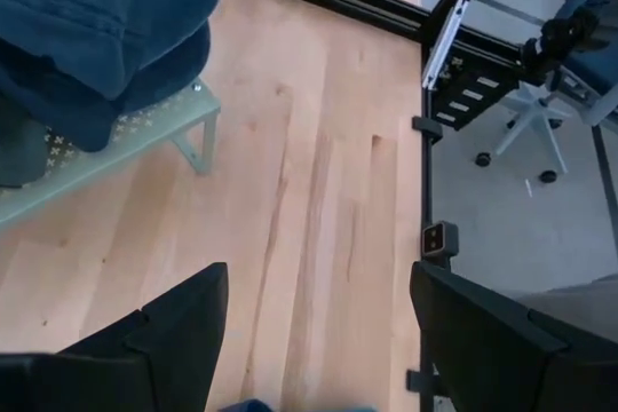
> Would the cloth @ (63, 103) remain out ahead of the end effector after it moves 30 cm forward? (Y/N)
N.
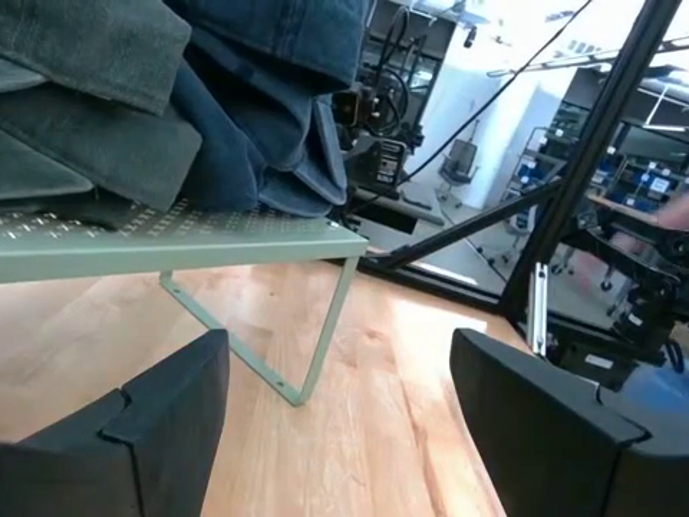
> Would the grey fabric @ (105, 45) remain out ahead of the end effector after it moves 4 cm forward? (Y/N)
Y.
